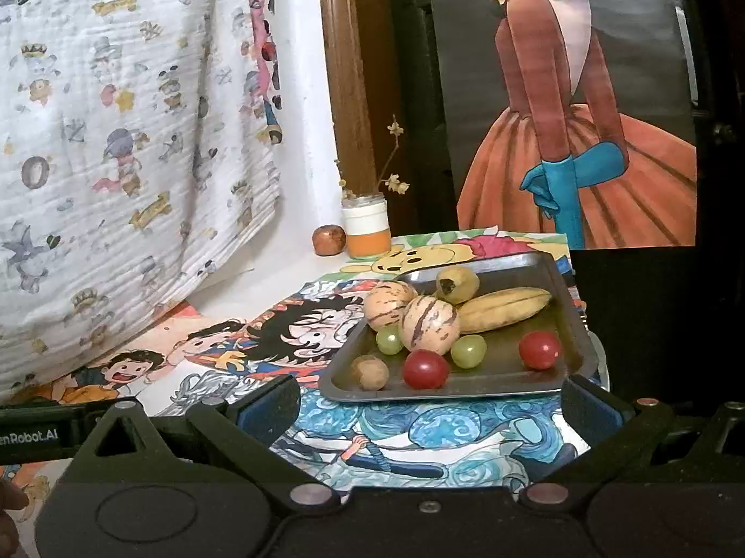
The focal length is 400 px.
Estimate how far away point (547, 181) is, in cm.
89.2
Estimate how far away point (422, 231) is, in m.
1.019
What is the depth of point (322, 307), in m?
0.490
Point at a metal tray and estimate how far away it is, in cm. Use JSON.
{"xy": [569, 319], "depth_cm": 32.2}
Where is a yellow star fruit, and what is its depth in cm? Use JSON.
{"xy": [504, 310], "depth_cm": 34.5}
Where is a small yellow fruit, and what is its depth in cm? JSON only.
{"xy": [457, 284], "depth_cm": 32.3}
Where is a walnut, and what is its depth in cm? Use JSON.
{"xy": [370, 372], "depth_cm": 28.4}
